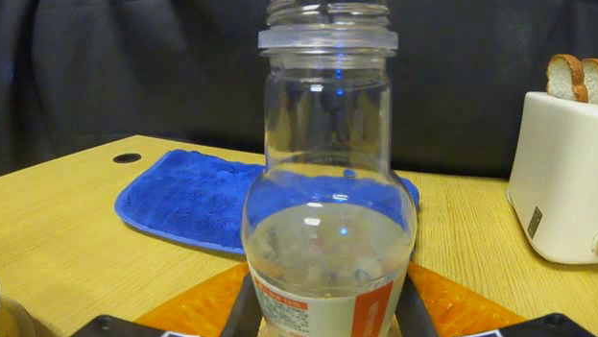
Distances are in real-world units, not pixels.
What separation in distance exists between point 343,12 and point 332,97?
2.7 centimetres

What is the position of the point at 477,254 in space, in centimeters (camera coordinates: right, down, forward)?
(16.9, 10.2, 25.3)

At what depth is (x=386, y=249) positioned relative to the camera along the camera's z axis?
0.088m

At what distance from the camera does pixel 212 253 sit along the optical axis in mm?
273

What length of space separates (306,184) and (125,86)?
72.5 centimetres

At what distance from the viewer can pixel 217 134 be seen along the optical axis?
0.598 metres

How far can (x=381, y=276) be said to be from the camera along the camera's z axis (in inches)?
3.46

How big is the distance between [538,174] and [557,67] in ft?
0.454

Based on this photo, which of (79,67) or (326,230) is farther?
(79,67)

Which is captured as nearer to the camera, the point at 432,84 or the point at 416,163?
the point at 432,84

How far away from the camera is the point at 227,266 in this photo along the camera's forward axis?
25.6 cm

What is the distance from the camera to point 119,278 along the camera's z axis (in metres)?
0.223

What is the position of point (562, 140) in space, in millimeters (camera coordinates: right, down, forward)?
(221, -18, 187)

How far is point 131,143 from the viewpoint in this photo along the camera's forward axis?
0.656 meters

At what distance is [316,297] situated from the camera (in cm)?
8.7

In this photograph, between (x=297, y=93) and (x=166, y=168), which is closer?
(x=297, y=93)

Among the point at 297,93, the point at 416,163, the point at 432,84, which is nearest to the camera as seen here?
the point at 297,93

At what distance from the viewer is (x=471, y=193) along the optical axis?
0.387 metres

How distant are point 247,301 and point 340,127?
8.9 cm

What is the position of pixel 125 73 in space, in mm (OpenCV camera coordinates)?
(-423, -238, 614)

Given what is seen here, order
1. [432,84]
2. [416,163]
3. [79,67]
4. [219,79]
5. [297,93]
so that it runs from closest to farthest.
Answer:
[297,93] → [432,84] → [416,163] → [219,79] → [79,67]

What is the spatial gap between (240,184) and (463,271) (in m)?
0.259

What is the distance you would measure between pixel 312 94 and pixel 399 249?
2.37 inches
